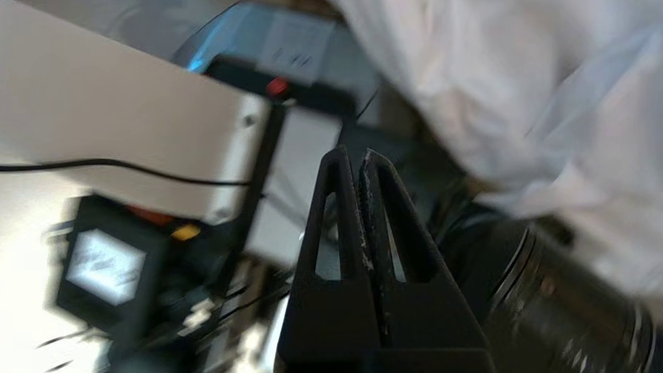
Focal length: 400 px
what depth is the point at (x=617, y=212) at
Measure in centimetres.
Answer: About 29.4 centimetres.
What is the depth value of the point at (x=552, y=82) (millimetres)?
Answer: About 319 millimetres.
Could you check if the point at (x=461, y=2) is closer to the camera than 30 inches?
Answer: Yes.
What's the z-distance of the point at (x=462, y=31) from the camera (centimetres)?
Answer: About 31.8 centimetres.
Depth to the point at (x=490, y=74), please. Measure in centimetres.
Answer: About 33.3 centimetres.
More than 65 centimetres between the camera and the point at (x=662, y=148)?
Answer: No.
